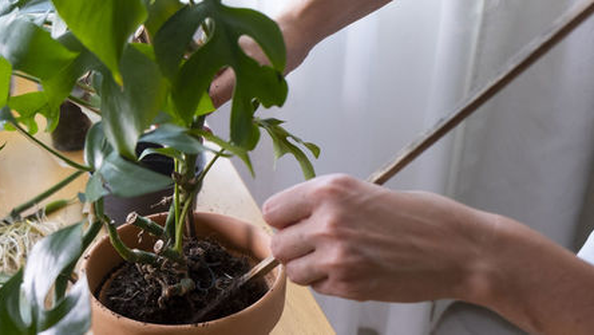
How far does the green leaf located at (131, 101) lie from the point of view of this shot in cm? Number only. 75.9
